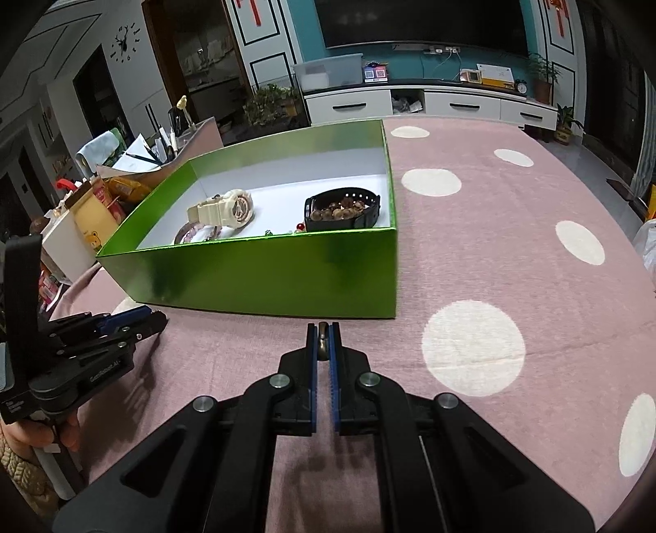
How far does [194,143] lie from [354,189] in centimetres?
39.9

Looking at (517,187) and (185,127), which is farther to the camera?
(185,127)

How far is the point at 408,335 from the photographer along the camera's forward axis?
0.491ft

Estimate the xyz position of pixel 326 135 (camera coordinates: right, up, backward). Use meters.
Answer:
(0.002, 0.152, -0.266)

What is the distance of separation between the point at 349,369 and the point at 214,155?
1.074 ft

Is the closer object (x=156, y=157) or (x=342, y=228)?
(x=342, y=228)

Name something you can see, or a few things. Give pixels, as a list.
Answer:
- dark band ring (323,341)

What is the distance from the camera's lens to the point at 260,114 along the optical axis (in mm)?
1676

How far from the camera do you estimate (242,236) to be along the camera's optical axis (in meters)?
0.262

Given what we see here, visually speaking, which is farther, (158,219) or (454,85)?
(454,85)

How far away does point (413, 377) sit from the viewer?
0.130 m

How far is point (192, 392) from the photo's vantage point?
5.76 inches

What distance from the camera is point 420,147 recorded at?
0.345 m

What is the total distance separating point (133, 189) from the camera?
386 millimetres

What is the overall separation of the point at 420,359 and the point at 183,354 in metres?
0.175

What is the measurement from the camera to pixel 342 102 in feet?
4.890

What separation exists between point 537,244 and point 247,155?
1.135 ft

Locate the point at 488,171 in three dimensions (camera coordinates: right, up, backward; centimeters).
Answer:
(21.8, 12.7, -26.8)
